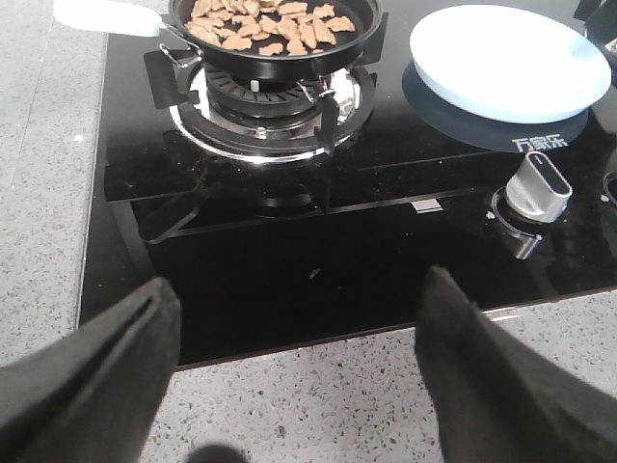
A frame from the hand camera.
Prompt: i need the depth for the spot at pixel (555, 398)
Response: ~2.7 in

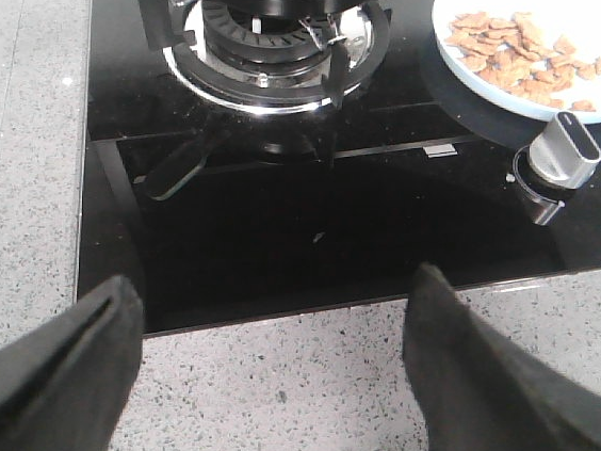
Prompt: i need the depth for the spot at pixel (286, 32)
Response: ~14.8 in

